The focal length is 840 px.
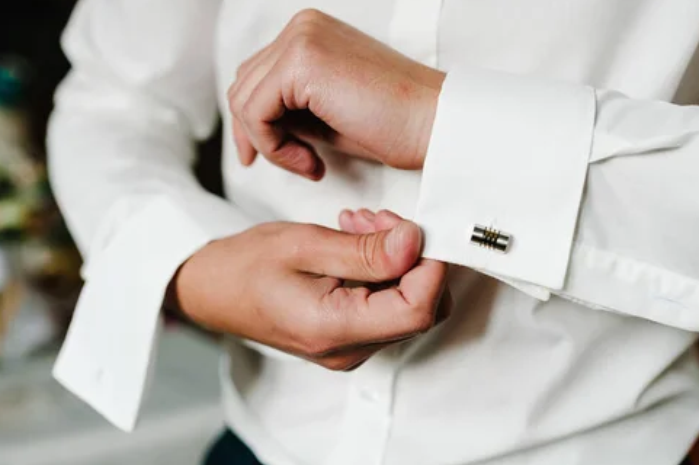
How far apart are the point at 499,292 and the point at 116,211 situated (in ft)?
1.14

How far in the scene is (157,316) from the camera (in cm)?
71

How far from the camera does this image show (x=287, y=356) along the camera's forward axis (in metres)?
0.72

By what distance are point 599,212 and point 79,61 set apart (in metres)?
0.63

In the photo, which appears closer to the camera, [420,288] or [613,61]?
[420,288]

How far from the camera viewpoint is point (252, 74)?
61cm

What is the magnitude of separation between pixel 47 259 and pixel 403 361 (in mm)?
1208

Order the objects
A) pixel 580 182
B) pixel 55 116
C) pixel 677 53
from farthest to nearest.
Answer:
pixel 55 116 > pixel 677 53 > pixel 580 182

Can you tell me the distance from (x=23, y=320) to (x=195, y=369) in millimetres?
342

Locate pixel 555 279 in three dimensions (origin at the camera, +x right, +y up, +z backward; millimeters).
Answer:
(126, -29, -512)

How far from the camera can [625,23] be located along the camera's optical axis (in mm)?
614

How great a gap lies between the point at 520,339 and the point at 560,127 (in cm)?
20

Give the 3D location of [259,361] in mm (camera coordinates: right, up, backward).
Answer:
(-85, -121, -791)

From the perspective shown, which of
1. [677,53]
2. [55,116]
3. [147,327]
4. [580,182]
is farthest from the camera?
[55,116]

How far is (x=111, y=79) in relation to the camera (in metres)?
0.90

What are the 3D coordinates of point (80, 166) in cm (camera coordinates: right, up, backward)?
(-27, 7, -83)

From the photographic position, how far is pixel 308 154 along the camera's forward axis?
0.63 m

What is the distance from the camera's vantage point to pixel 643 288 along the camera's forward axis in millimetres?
516

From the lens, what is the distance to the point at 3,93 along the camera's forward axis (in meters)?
1.84

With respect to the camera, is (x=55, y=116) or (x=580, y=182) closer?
(x=580, y=182)

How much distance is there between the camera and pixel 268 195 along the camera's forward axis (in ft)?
2.49

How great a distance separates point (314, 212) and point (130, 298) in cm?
18
